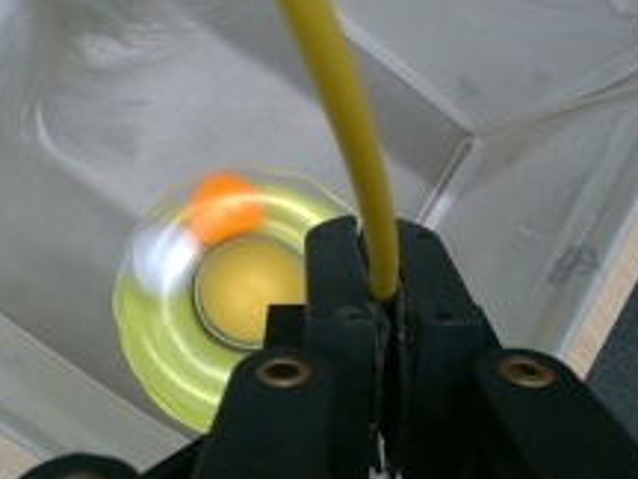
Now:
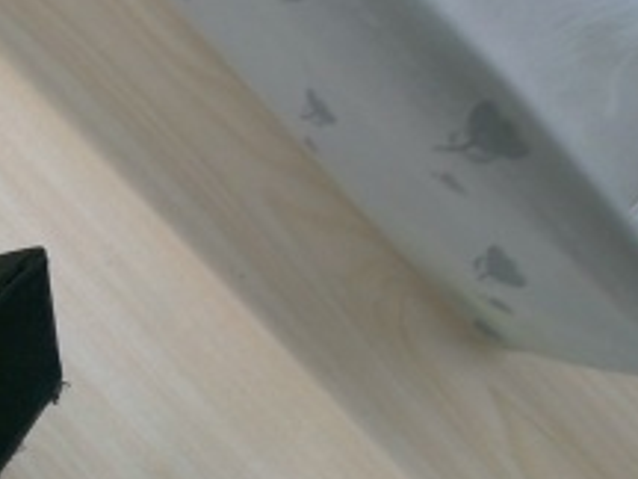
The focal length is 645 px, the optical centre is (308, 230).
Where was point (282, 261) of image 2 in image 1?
[29, 456]
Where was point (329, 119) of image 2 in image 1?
[8, 365]
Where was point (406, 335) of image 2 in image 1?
out of view
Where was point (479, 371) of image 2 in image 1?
out of view
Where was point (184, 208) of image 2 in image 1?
out of view
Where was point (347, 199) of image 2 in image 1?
[83, 381]
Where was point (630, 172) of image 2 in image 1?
hidden
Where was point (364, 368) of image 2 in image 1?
out of view
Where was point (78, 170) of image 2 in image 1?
out of view
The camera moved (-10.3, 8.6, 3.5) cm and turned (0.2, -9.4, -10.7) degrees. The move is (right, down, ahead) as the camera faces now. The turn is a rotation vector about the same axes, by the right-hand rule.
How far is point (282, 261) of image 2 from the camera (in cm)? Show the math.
In image 1: (29, 456)
Lens distortion: small
With the camera's turn undone = (29, 456) rotated by (-0.2, 9.4, 10.7) degrees = (112, 402)
Disparity in x = 112 - 282 = -170 px
Pixels from centre = 112 - 308 = -196 px
Depth = (focal length × move right - pixels from centre × move ahead) / disparity = (645 × (-10.3) - (-196) × 3.5) / (-170) = (-6643.5 - (-686)) / (-170) = -5957.5 / (-170) = 35.0 cm
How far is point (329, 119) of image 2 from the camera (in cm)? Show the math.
In image 1: (8, 365)
Lens distortion: small
With the camera's turn undone = (8, 365) rotated by (-0.2, 9.4, 10.7) degrees = (110, 314)
Disparity in x = 110 - 329 = -219 px
Pixels from centre = 110 - 308 = -198 px
Depth = (focal length × move right - pixels from centre × move ahead) / disparity = (645 × (-10.3) - (-198) × 3.5) / (-219) = (-6643.5 - (-693)) / (-219) = -5950.5 / (-219) = 27.2 cm
